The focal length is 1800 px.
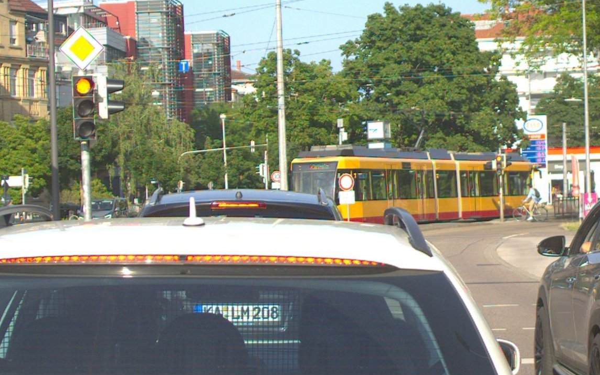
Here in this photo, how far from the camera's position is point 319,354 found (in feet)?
11.9

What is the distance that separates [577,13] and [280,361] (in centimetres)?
6667

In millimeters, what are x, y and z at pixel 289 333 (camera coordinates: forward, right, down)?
(3517, -20, 284)

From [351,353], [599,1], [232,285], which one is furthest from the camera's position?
[599,1]

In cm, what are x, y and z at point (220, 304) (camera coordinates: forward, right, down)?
(361, -16, 23)

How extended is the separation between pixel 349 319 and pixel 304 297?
0.34ft

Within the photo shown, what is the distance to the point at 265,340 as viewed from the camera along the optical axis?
11.6 feet

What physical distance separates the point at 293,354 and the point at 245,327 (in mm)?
218

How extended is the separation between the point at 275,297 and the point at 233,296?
95mm

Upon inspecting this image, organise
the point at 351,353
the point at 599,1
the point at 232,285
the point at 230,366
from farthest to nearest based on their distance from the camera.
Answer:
the point at 599,1 → the point at 232,285 → the point at 351,353 → the point at 230,366

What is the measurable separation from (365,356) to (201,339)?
32 cm

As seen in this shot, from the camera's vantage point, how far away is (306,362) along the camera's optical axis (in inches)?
143

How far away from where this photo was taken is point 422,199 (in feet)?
252

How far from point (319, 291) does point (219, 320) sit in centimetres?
22

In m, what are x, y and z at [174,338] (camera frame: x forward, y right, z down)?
(3.51, -0.25, 0.29)

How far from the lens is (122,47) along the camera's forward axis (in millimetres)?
22725

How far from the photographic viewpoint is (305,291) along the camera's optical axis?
3.69 meters

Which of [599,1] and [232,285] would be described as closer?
[232,285]

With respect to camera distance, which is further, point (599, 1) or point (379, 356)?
point (599, 1)

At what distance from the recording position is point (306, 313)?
366cm

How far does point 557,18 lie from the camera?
70.6 metres

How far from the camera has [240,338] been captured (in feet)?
11.2

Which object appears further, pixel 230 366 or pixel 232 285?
pixel 232 285
